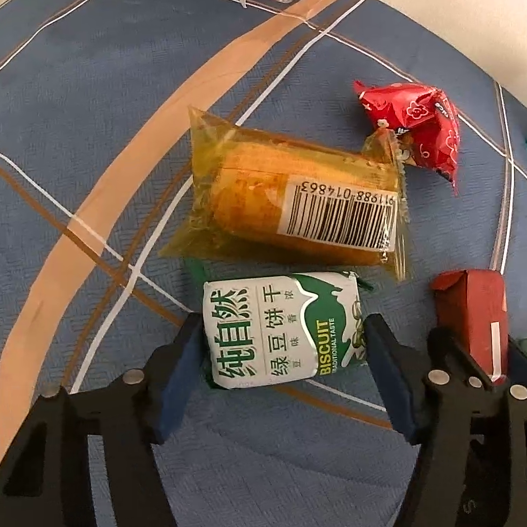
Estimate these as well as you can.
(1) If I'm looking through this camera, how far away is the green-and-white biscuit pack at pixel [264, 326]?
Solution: Somewhere near 10.3 centimetres.
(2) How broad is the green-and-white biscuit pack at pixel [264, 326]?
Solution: Something like 4.0 centimetres.
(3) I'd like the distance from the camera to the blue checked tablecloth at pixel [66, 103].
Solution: Roughly 13.8 centimetres from the viewpoint.
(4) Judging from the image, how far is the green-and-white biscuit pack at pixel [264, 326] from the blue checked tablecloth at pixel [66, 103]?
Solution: Best guess: 18.2 centimetres.
